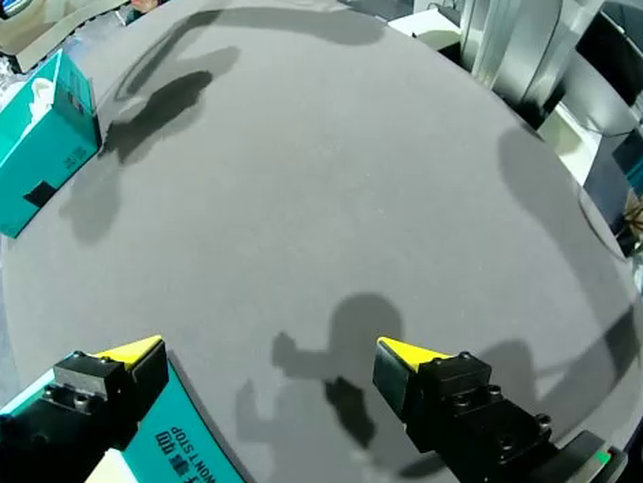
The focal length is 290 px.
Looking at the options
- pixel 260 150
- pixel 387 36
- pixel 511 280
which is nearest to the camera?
pixel 511 280

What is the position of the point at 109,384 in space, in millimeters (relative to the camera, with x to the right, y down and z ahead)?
(-55, 39, 54)

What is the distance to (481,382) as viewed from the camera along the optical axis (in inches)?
2.79

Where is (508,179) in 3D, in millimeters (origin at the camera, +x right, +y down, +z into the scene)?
(258, -82, 327)

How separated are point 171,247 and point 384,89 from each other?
1.227 feet

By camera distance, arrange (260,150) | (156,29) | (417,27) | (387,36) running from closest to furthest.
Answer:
1. (260,150)
2. (387,36)
3. (156,29)
4. (417,27)

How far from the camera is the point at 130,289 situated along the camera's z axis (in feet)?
0.998

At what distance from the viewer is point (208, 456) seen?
20.8 cm

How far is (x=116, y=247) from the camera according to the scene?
1.067 ft

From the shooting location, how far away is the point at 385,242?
0.309 meters

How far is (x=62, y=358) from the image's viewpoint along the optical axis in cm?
27.1

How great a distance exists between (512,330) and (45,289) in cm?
67.2

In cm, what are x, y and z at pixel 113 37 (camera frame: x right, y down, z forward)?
(-65.9, -69.0, 58.7)

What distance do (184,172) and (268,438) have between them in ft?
1.143

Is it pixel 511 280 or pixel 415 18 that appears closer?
pixel 511 280

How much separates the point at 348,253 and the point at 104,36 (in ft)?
14.254

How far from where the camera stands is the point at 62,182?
0.370 metres

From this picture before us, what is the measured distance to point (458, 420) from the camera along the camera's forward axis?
0.189 ft

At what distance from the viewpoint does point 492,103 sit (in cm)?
37.4

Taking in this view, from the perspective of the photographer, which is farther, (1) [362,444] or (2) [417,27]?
(2) [417,27]

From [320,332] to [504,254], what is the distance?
0.767ft

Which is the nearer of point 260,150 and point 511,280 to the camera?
point 511,280

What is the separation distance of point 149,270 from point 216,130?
22.0 centimetres
